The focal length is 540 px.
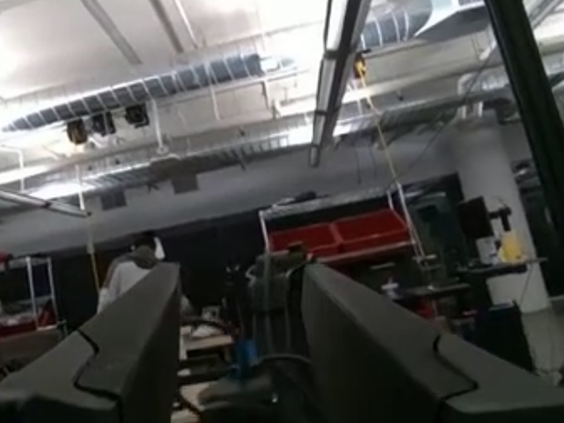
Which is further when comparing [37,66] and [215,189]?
[215,189]

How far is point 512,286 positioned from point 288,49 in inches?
90.06

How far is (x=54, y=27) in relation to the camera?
3.294 m

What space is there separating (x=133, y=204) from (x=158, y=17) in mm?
2006

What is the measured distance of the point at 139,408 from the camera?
0.224 ft

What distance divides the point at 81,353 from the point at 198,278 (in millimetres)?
4576

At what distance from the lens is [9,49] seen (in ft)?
11.054

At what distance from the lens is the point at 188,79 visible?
4.004 metres

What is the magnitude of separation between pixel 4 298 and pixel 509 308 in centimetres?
397.5

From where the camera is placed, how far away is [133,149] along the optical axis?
4.746 metres

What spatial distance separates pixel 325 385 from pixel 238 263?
4.550 m

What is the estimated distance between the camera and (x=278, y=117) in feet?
15.949

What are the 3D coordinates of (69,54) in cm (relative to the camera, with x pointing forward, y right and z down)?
(359.4, -148.5, -110.5)

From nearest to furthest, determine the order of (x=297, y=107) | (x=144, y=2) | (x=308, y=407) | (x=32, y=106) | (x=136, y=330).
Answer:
(x=136, y=330) < (x=308, y=407) < (x=144, y=2) < (x=32, y=106) < (x=297, y=107)

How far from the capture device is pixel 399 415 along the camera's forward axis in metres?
0.071

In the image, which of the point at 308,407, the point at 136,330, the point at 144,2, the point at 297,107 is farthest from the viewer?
the point at 297,107

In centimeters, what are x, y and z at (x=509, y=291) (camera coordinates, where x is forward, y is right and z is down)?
(404.0, 154.3, 55.1)

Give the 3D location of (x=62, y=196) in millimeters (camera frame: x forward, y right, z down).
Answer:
(4887, -2074, -142)

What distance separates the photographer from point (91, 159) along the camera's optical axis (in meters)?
4.685

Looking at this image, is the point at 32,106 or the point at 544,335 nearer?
the point at 32,106

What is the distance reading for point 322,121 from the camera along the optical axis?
15.953 ft

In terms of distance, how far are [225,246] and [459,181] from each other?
2.147 metres

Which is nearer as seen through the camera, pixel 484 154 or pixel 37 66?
pixel 37 66
